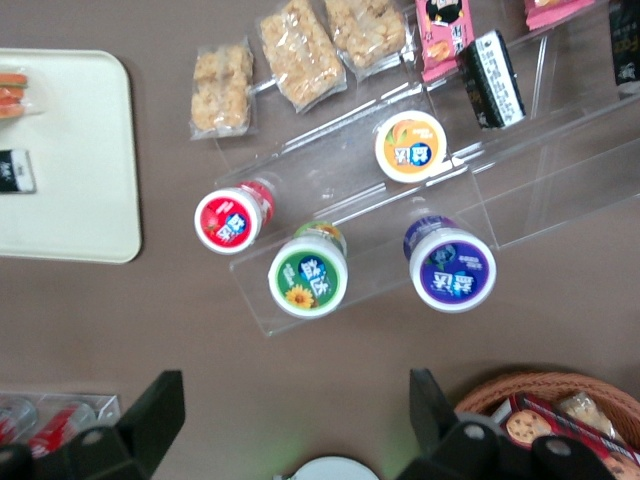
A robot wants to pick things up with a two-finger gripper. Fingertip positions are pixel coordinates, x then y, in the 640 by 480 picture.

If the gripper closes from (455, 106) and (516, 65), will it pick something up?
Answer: Yes

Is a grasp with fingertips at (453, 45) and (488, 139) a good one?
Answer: Yes

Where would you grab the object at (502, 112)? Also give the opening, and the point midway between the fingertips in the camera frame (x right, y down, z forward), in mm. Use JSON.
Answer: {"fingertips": [[446, 99], [526, 71]], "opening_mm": 69, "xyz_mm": [139, -134, 331]}

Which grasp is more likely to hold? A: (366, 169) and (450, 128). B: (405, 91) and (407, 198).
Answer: A

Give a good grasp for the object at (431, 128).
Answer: [[368, 126], [446, 160]]

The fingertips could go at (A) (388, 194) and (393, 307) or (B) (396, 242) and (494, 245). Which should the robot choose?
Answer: B

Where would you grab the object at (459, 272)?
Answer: [[400, 288], [488, 229]]

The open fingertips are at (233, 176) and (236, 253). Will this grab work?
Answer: Yes

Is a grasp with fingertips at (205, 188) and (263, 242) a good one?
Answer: No

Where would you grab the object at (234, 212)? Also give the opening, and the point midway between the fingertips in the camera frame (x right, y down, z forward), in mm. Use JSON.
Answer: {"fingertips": [[226, 171], [229, 257]], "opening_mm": 80, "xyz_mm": [-88, -23, 352]}

